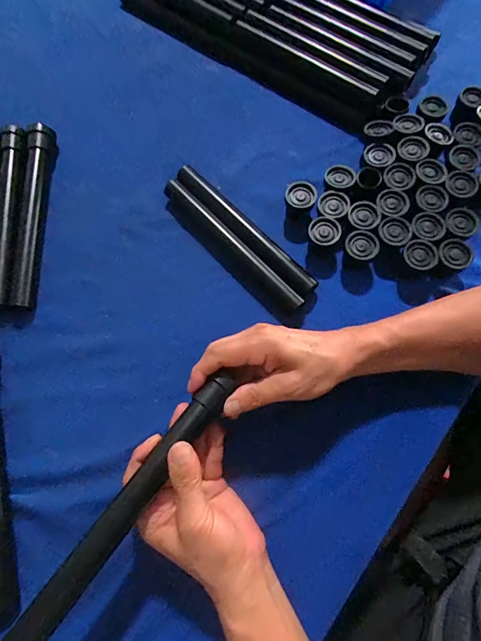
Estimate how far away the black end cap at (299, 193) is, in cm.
43.3
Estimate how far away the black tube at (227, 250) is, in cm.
42.8
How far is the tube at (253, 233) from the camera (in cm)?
43.1
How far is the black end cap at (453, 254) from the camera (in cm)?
39.5
